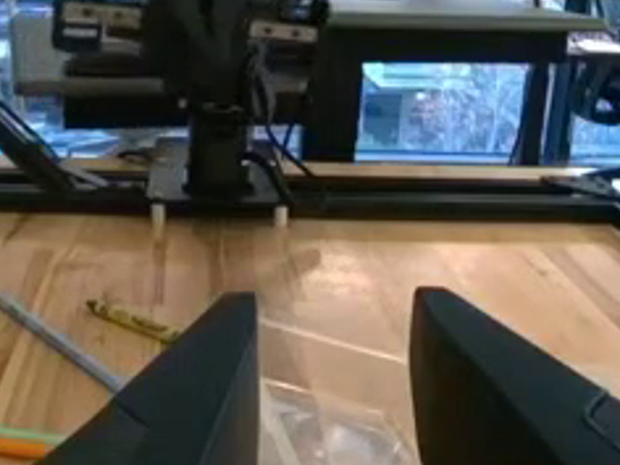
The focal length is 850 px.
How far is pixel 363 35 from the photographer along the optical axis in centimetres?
108.1

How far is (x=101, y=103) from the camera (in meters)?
0.970

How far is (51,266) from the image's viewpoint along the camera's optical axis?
0.627 metres

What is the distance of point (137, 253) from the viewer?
26.27 inches

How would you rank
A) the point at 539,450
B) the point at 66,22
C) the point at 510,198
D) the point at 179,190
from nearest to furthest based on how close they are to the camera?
the point at 539,450 → the point at 66,22 → the point at 179,190 → the point at 510,198

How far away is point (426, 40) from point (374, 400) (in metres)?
0.714

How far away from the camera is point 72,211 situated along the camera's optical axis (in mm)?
738

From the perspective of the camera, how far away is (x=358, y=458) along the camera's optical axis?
1.452 ft

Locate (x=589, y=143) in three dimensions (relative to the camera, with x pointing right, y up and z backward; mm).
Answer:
(1061, 346, -3358)

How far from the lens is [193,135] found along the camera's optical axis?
73.9 cm

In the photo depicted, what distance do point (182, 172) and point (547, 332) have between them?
364 millimetres

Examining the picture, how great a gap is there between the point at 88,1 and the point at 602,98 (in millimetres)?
2707

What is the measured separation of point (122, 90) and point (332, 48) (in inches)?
10.78

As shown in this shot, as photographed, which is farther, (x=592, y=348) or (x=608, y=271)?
(x=608, y=271)

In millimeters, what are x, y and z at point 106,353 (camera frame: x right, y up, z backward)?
(-124, -73, -518)

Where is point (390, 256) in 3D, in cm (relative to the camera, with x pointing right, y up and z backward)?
(6.3, -1.8, -70.3)

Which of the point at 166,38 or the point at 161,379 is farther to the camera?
the point at 166,38

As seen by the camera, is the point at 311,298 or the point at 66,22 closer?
the point at 66,22

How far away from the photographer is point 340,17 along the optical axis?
106.6 cm

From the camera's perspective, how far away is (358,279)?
0.652m

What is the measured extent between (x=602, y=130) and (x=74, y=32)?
3.084m

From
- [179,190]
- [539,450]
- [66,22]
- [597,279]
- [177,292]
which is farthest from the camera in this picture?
[179,190]
